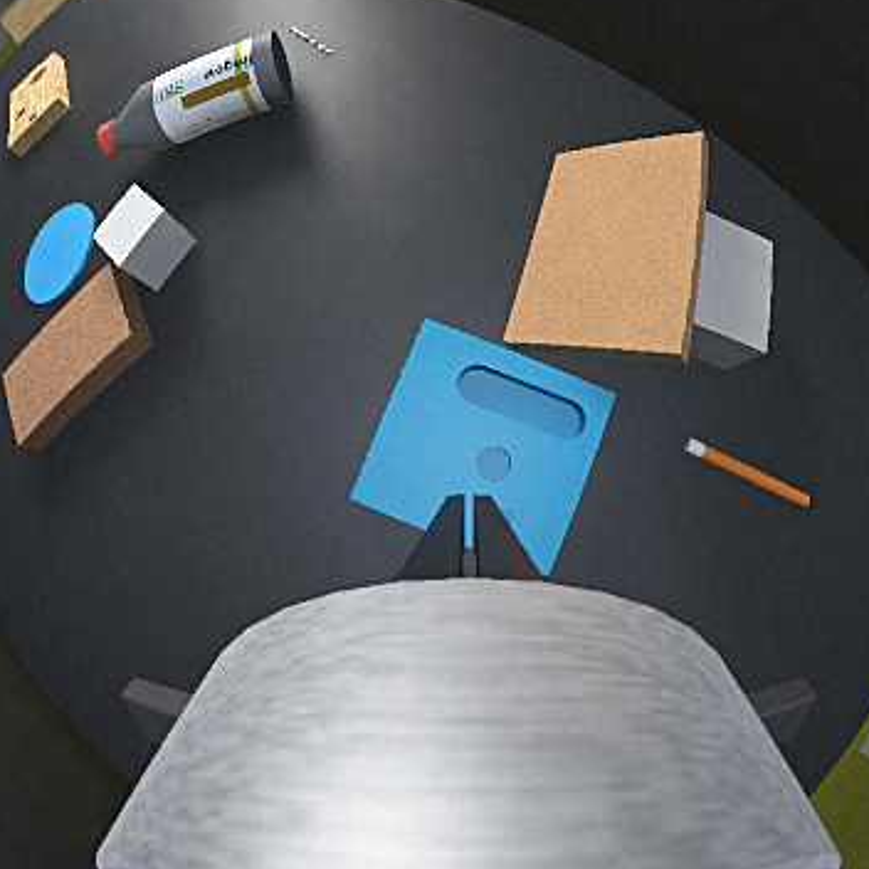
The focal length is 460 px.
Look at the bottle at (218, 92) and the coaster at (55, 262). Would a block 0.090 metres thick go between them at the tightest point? no
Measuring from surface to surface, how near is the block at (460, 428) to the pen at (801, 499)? 0.057 metres
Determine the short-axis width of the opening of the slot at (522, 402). 0.020 metres
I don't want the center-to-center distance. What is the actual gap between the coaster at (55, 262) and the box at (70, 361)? 0.038 metres
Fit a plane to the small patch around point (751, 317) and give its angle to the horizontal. 0 degrees
